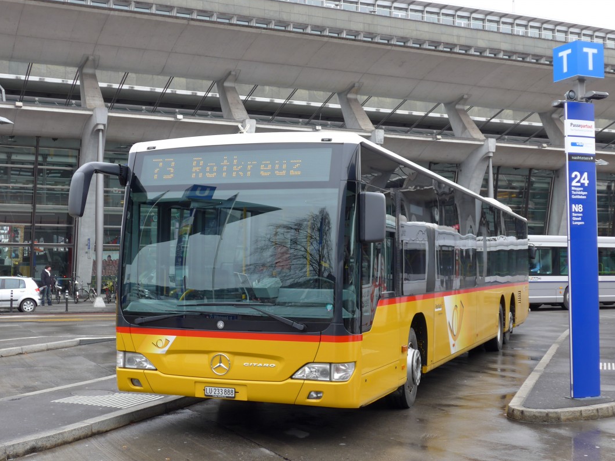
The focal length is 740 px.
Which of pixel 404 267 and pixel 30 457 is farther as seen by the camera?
pixel 404 267

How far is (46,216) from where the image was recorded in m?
38.7

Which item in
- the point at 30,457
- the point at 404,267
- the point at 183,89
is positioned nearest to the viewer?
the point at 30,457

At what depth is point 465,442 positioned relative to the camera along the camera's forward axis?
742 centimetres

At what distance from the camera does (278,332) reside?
688cm

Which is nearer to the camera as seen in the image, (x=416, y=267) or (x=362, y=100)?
(x=416, y=267)

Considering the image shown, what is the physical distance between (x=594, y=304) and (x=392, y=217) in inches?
119

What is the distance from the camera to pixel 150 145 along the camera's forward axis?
25.6 ft

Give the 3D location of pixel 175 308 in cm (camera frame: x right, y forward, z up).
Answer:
(-129, 724, -76)

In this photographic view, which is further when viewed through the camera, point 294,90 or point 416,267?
point 294,90

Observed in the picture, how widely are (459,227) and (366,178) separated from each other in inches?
193

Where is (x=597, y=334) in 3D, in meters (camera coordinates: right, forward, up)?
(3.68, 9.49, -1.32)

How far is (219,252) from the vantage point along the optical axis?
715 cm

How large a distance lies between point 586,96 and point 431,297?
127 inches

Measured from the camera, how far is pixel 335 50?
3686 centimetres

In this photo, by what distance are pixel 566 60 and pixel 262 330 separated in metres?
5.57

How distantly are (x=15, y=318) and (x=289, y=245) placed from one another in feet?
70.5

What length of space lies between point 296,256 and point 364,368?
128 centimetres

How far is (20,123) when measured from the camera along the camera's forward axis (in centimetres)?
3552

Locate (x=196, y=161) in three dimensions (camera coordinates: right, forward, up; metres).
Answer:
(-1.13, 7.55, 0.70)

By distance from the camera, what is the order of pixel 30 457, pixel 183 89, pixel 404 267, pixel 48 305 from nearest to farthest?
1. pixel 30 457
2. pixel 404 267
3. pixel 48 305
4. pixel 183 89

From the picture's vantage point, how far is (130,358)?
24.6 ft

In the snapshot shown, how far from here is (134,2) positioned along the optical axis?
106ft
